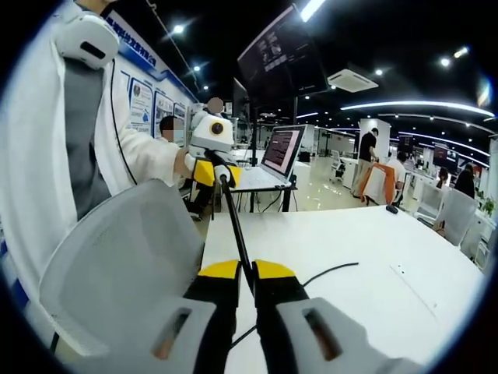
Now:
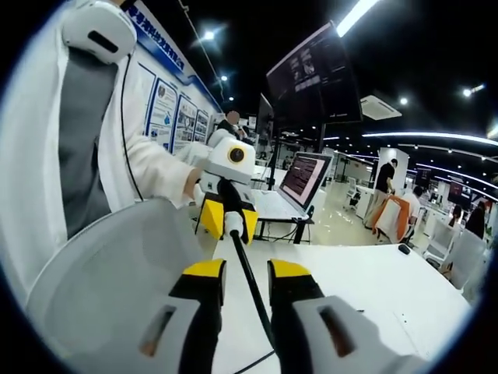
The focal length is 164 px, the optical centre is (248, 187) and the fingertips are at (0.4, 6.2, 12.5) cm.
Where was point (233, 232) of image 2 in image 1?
[222, 177]
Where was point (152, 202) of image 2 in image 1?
[147, 183]
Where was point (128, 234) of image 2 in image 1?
[128, 214]
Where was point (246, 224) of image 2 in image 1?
[232, 175]
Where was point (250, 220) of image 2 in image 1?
[235, 172]
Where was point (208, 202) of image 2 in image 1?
[199, 162]
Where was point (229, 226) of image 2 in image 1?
[218, 173]
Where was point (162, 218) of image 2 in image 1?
[157, 197]
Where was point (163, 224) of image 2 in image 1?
[158, 202]
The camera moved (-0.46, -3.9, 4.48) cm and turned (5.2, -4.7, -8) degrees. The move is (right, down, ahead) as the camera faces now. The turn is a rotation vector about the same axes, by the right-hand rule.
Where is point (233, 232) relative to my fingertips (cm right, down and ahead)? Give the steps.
In image 1: (222, 177)
Lens distortion: small
Without the rotation = (222, 177) rotated by (-5.2, 4.7, 8) degrees = (236, 189)
Parallax in y = 189 - 232 = -43 px
Pixels from centre = 189 - 187 = 2 px
Depth = (focal length * move down - pixels from centre * move ahead) / parallax = (164 * (-3.9) - 2 * 4.48) / (-43) = (-639.6 - 8.96) / (-43) = -648.56 / (-43) = 15.1 cm
Right of the camera = (x - centre x) * depth / focal length = (233 - 248) * 15.1 / 164 = -1.4 cm
Down from the camera = (y - centre y) * depth / focal length = (232 - 187) * 15.1 / 164 = 4.1 cm
From the fingertips = (right, down, depth) - fingertips = (-1.4, 4.1, 15.1) - (0.4, 6.2, 12.5) = (-1.8, -2.1, 2.6) cm
Would closing now pinch that exact spot? no
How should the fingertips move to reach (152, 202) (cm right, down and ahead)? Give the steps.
In image 1: (147, 183)
Lens distortion: too large to triangulate
Depth by eye ~ 29.8 cm
Right of the camera ~ -19.8 cm
Down from the camera ~ 3.0 cm
From the fingertips = (right, down, depth) - fingertips = (-19.8, 3.0, 29.8) - (0.4, 6.2, 12.5) = (-20.2, -3.2, 17.3) cm
Would closing now pinch that exact spot? no
